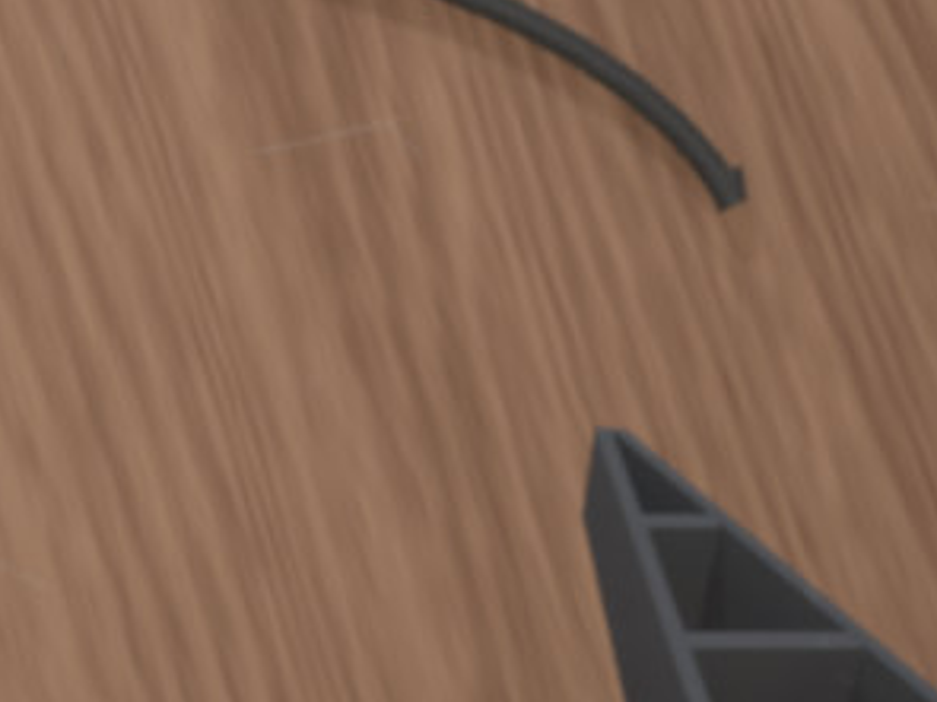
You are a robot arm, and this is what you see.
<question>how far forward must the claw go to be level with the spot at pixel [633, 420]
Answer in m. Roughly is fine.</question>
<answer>0.13 m</answer>
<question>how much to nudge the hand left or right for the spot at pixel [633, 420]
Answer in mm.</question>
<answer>78 mm to the right</answer>
